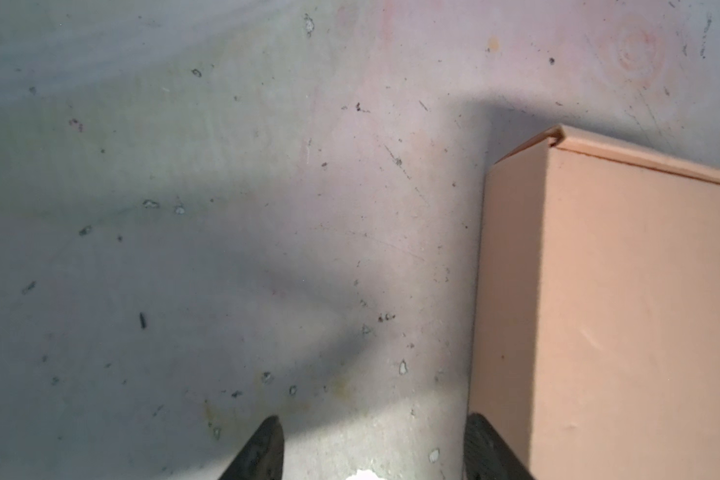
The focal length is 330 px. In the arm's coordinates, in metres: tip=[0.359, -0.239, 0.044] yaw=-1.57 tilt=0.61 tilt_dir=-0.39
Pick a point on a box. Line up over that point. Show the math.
Box: at (635, 352)
Going straight down, the gripper lands at: (344, 389)
Offset right in the picture ≈ 0.089 m
Offset up in the picture ≈ 0.017 m
Picture right, in the arm's axes = (cos(yaw), sin(yaw)) = (cos(-1.57), sin(-1.57)) = (0.001, -1.000)
Picture up, in the arm's axes = (-sin(yaw), cos(yaw)) = (1.000, 0.001)
Move = offset right × picture right + offset up × picture up = 0.089 × (0.001, -1.000) + 0.017 × (1.000, 0.001) = (0.017, -0.089) m
New position = tip + move = (0.359, -0.239) + (0.017, -0.089) = (0.376, -0.328) m
Distance to move = √(0.017² + (-0.089)²) = 0.091 m
Lined up before the move (within 0.02 m)? 0.091 ≥ 0.02, so no
